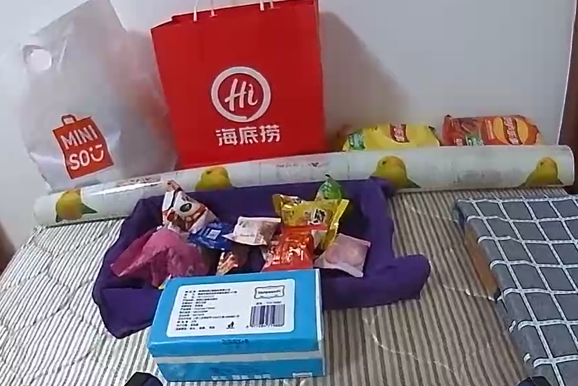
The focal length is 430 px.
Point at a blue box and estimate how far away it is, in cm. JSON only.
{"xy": [236, 325], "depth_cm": 35.7}
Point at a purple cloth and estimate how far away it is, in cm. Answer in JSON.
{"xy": [127, 306], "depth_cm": 42.2}
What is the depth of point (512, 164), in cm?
59.2
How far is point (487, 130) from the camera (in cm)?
67.0
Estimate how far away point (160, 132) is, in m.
0.61
